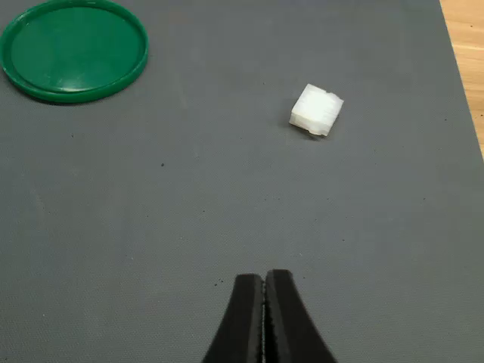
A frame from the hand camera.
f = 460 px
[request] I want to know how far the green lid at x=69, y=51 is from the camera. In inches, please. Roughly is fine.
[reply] 11
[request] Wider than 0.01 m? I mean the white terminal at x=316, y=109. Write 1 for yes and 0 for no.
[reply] 1
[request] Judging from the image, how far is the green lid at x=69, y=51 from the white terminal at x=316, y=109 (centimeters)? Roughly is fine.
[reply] 15
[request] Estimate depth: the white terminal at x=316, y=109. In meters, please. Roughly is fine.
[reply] 0.27
